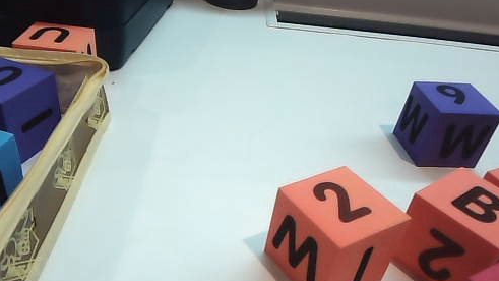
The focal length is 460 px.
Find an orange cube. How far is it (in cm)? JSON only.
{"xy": [332, 235], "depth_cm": 22.7}
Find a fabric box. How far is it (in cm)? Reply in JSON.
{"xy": [38, 213], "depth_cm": 25.7}
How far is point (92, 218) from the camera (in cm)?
29.3
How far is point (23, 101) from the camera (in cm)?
31.1
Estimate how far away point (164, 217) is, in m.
0.300
